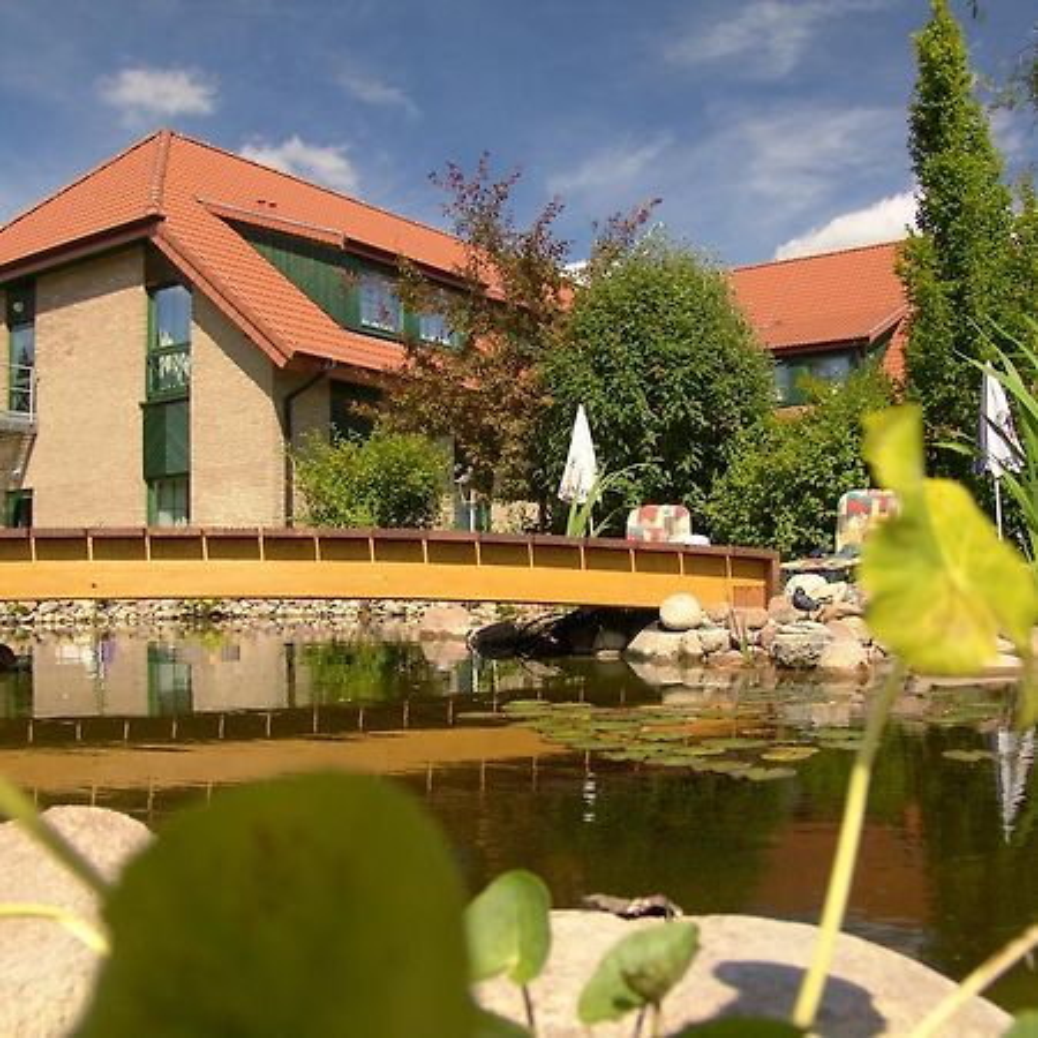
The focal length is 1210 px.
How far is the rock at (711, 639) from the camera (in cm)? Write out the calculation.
Edges: (691, 638), (732, 638)
Real size ≈ 44.1 cm
Apparent size = 732 − 691 = 41 px
Distance from the camera = focal length × real size / apparent size = 1210 × 44.1 / 41 = 1301.5 cm
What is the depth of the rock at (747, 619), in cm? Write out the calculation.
Edges: (730, 616), (768, 616)
Real size ≈ 41.0 cm
Apparent size = 768 − 730 = 38 px
Distance from the camera = focal length × real size / apparent size = 1210 × 41.0 / 38 = 1305.5 cm
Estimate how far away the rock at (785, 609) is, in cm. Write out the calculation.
Edges: (767, 613), (799, 613)
Real size ≈ 33.8 cm
Apparent size = 799 − 767 = 32 px
Distance from the camera = focal length × real size / apparent size = 1210 × 33.8 / 32 = 1278.1 cm
